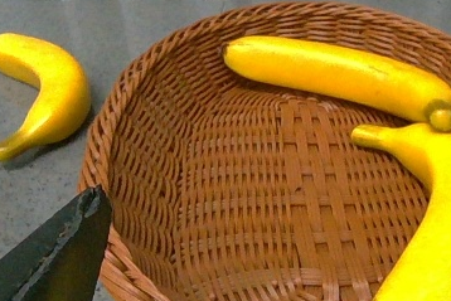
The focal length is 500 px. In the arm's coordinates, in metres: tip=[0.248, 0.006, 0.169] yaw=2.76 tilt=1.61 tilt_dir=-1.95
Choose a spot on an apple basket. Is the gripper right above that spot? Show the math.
Apple basket: at (260, 231)
Where the gripper would land: below the image
Offset right in the image: about -0.011 m
Offset up in the image: about 0.135 m
Image right, in the arm's axes = (cos(yaw), sin(yaw)) = (cos(2.76), sin(2.76)) = (-0.928, 0.372)
Image up, in the arm's axes = (-sin(yaw), cos(yaw)) = (-0.372, -0.928)
Move = offset right * image right + offset up * image up = -0.011 * (-0.928, 0.372) + 0.135 * (-0.372, -0.928) = (-0.040, -0.129) m
Target = tip + move = (0.248, 0.006) + (-0.040, -0.129) = (0.208, -0.123) m
Distance to move = sqrt((-0.040)^2 + (-0.129)^2) = 0.135 m
Lined up (within 0.02 m)? 0.135 >= 0.02, so no
